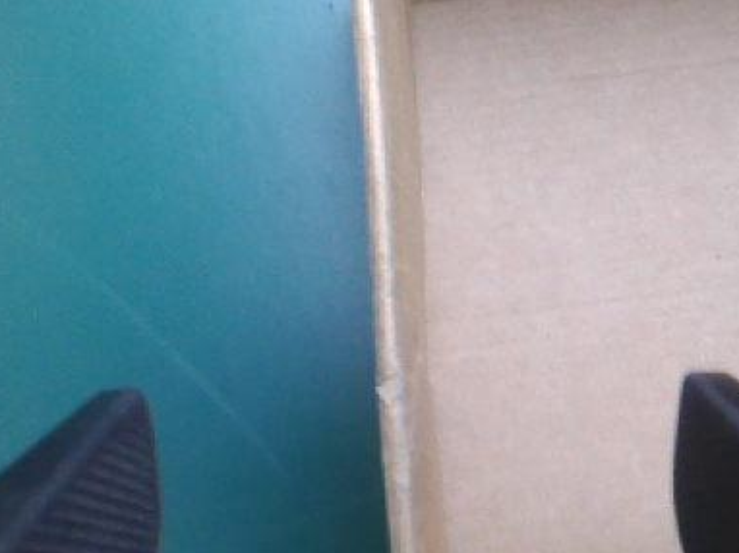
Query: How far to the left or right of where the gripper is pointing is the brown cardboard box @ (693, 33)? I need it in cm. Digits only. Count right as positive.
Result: +8.3
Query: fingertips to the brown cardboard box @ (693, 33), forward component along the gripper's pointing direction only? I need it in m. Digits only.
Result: 0.174
